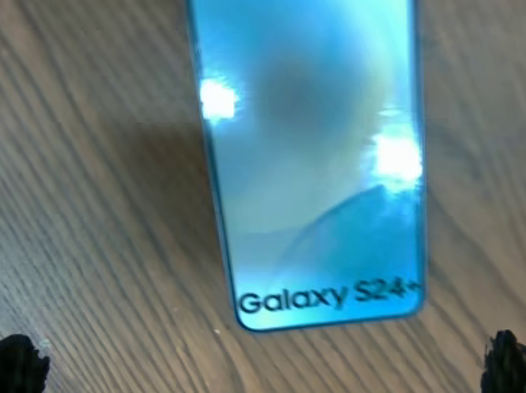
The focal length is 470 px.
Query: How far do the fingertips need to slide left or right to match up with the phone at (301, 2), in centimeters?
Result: 1.1 centimeters right.
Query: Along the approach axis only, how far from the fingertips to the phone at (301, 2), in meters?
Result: 0.095 meters.
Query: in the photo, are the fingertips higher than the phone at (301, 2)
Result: No.
